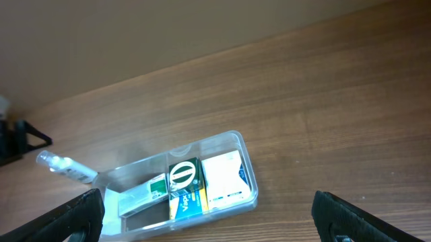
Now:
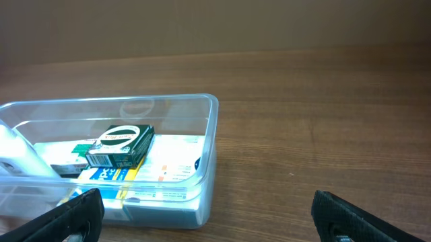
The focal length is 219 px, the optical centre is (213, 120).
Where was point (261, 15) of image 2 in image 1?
[246, 14]
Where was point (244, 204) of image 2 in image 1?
[272, 189]
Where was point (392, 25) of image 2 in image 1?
out of view
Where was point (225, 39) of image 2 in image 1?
[219, 40]
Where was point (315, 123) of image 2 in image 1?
[308, 115]
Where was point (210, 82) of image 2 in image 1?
[219, 89]
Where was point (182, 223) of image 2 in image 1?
[240, 211]
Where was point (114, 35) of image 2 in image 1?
[123, 61]
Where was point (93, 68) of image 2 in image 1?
[115, 93]
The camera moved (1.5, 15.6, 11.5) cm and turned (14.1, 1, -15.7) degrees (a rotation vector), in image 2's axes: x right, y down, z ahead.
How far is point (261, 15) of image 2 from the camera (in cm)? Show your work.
In image 1: (246, 14)
Lens distortion: small
Without the rotation = (246, 14) rotated by (-14.1, -1, 15.7) degrees = (258, 85)
Parallax in y = 85 − 15 = 70 px
Pixels from centre = 85 − 120 = -35 px
Depth = (focal length × move down − pixels from centre × move ahead) ÷ parallax = (219 × 15.6 − (-35) × 11.5) ÷ 70 = (3416.4 − (-402.5)) ÷ 70 = 3818.9 ÷ 70 = 54.6 cm
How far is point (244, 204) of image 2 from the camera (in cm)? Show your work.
In image 1: (272, 189)
Lens distortion: small
Without the rotation = (272, 189) rotated by (-14.1, -1, 15.7) degrees = (244, 269)
Parallax in y = 269 − 204 = 65 px
Pixels from centre = 269 − 120 = 149 px
Depth = (focal length × move down − pixels from centre × move ahead) ÷ parallax = (219 × 15.6 − 149 × 11.5) ÷ 65 = (3416.4 − 1713.5) ÷ 65 = 1702.9 ÷ 65 = 26.2 cm
